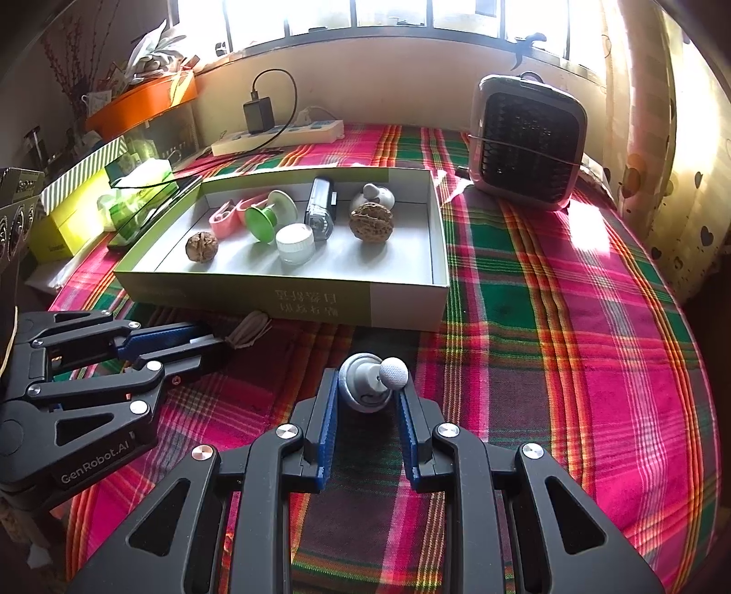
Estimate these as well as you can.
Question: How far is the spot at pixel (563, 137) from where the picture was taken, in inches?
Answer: 6.8 inches

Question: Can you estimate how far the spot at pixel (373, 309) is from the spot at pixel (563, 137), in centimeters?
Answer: 23.7 centimeters

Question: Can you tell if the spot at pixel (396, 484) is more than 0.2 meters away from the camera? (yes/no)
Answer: No

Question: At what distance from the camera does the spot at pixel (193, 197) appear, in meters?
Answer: 0.241 meters

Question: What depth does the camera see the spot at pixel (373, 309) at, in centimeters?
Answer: 14.3 centimeters

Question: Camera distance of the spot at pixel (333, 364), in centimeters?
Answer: 14.5 centimeters

